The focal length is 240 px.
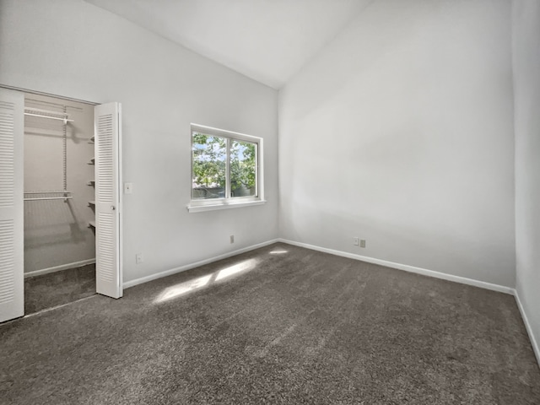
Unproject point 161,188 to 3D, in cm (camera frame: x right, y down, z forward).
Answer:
(-138, -18, 305)

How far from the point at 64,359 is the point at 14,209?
54.3 inches

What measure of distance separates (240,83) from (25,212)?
358 centimetres

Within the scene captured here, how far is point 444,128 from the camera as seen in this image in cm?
296

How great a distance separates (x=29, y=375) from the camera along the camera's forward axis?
4.89 ft

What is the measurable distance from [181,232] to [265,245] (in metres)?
1.75

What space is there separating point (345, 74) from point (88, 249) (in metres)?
4.85

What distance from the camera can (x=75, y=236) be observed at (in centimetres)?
355

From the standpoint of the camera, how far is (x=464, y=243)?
2.89m

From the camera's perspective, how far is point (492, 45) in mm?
2656

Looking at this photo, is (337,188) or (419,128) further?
(337,188)

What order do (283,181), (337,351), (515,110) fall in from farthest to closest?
(283,181), (515,110), (337,351)

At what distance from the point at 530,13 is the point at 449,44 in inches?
43.2

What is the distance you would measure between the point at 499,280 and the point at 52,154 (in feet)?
19.4

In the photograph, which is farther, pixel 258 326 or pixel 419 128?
pixel 419 128

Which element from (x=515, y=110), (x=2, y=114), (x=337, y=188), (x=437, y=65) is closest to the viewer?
(x=2, y=114)

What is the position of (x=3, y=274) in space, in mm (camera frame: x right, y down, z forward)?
(-2245, 609, 2016)

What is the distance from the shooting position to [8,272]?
80.1 inches

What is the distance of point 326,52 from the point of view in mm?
4031

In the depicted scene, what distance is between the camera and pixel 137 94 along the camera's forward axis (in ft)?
9.15

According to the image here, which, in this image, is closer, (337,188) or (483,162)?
(483,162)

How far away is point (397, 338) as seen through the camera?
186 cm

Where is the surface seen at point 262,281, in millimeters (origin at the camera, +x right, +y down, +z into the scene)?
(-89, 978, 2963)
